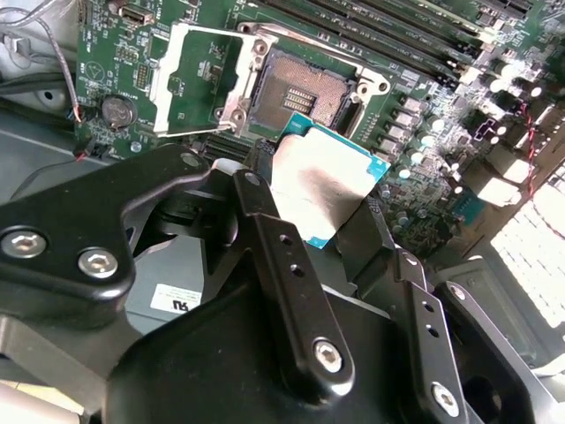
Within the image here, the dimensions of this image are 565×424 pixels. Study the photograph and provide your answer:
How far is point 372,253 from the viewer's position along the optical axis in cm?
13.1

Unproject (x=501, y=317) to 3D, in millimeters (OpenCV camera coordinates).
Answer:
(133, 65, 209)

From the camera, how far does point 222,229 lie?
0.11m

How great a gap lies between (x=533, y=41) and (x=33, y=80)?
32.8 cm

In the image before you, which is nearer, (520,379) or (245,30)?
(520,379)

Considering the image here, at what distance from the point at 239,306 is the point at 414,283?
0.06 meters

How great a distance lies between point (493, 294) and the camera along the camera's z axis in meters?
0.22

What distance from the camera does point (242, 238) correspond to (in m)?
0.10

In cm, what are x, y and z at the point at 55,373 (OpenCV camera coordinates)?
(-4.0, 2.9, 6.1)

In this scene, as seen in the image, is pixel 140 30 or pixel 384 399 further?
pixel 140 30

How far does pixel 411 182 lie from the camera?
267 mm

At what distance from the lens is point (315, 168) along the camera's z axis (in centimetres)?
14.8

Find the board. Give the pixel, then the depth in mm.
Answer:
(107,45), 216 mm

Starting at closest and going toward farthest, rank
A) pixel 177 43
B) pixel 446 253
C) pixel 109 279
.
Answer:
pixel 109 279, pixel 177 43, pixel 446 253

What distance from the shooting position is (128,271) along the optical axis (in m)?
0.07

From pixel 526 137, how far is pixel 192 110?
0.735ft

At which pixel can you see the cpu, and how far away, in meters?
(322, 181), 0.150 meters

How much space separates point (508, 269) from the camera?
23.1cm

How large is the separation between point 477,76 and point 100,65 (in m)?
0.24
